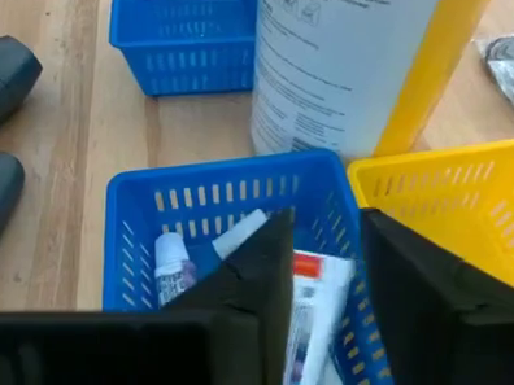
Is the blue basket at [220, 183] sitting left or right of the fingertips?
Should be left.
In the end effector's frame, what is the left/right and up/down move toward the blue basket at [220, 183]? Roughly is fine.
Go 4 cm to the left and 3 cm down.
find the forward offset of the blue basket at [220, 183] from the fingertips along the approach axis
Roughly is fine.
That'd be 10 cm.
